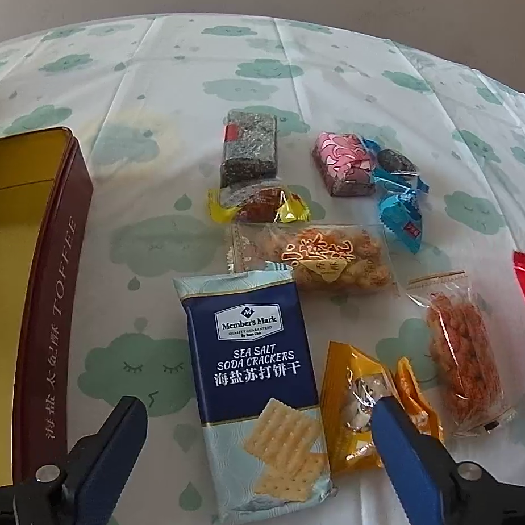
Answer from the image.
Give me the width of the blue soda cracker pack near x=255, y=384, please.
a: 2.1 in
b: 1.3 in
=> a
